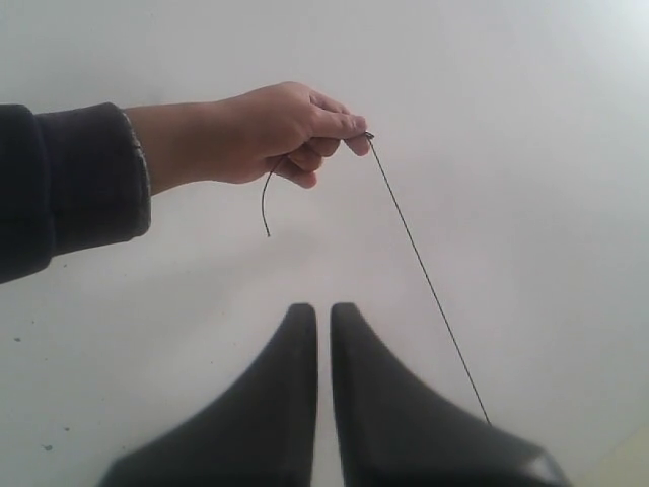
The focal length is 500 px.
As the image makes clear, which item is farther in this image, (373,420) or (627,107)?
(627,107)

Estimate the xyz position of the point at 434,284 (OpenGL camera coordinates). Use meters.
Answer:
(0.170, -0.097, -0.757)

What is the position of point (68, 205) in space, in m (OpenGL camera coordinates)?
(-0.148, 0.009, -0.293)

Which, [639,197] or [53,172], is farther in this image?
[639,197]

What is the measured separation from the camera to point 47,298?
584mm

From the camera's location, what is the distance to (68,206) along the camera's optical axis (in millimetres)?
293

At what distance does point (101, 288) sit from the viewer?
23.85 inches

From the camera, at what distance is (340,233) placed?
2.378ft

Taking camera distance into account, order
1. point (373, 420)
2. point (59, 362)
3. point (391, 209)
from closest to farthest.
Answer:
point (373, 420) < point (59, 362) < point (391, 209)

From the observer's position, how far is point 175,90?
0.63m

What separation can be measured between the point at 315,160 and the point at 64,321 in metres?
0.36

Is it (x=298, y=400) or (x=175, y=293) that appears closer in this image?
(x=298, y=400)

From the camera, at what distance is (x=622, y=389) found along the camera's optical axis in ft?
2.88

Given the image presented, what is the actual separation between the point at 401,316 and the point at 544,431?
1.035 feet

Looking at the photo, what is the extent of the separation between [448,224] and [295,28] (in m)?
0.37

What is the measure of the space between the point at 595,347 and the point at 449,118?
46.4cm

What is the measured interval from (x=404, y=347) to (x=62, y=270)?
1.536 feet

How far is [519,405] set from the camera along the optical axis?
0.79 meters

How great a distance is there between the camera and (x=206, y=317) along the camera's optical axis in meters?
0.65

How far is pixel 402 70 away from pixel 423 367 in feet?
1.48

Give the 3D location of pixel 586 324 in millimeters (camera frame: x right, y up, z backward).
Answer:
(445, -174, -851)

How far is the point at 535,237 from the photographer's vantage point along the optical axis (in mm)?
828

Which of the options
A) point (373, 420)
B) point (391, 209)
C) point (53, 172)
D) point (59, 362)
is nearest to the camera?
point (373, 420)
